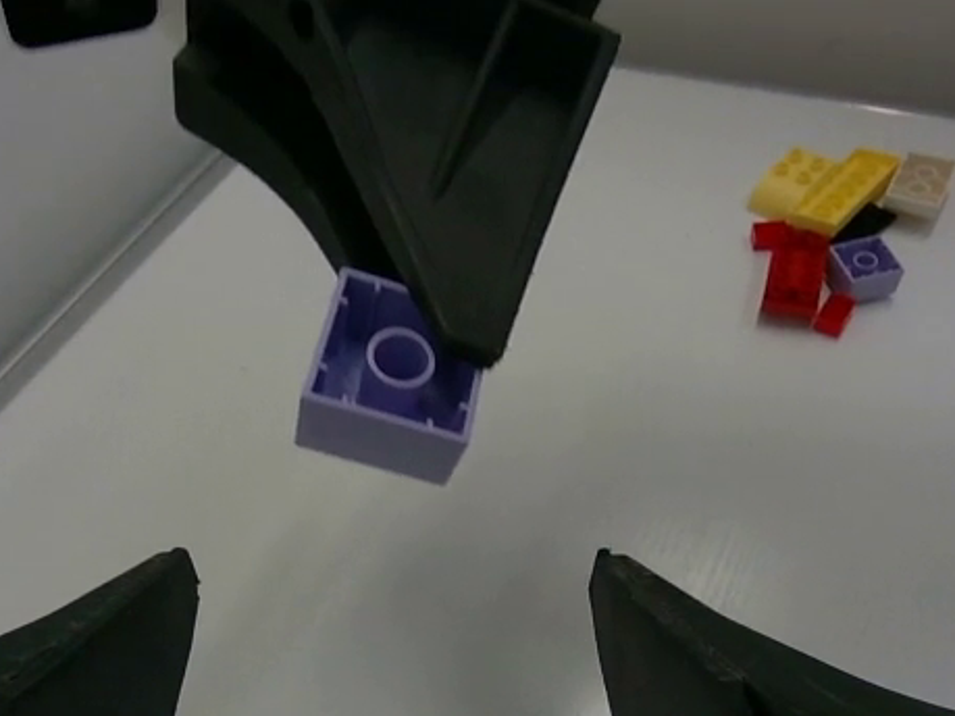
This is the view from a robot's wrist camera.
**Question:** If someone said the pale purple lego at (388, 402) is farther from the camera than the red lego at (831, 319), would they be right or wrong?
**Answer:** wrong

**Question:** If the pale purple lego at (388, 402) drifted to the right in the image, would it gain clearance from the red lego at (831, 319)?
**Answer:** no

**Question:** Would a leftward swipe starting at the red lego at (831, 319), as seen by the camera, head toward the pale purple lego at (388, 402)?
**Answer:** yes

